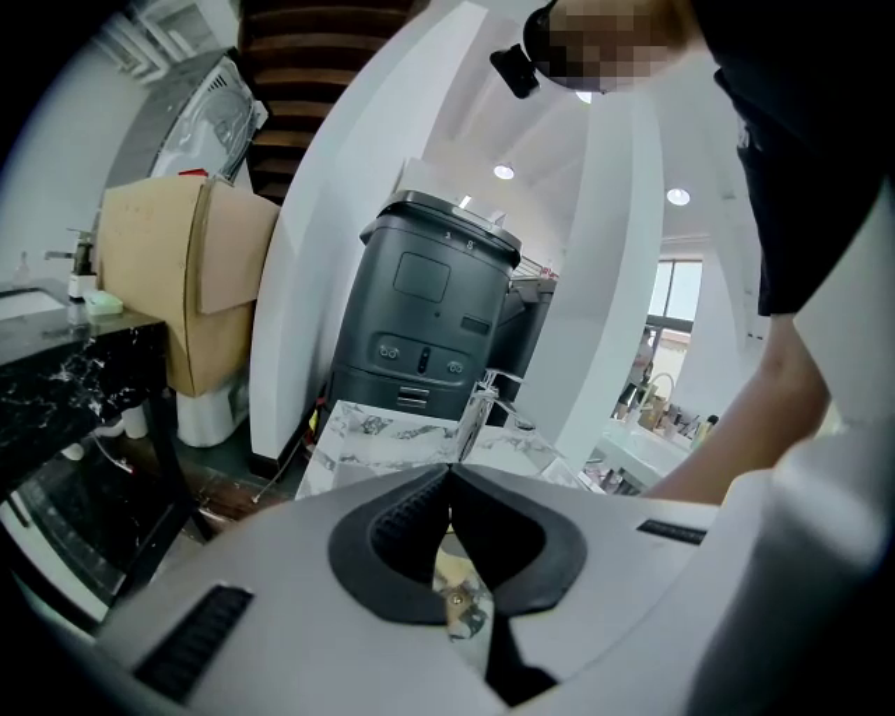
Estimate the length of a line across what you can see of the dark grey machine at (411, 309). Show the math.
Physical size ≈ 49.6 cm
Edges: (350, 296), (494, 328)
Size in the image = √((494 - 350)² + (328 - 296)²) = 148 px
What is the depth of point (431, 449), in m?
0.365
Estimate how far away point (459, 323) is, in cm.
69.2
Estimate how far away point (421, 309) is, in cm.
64.0
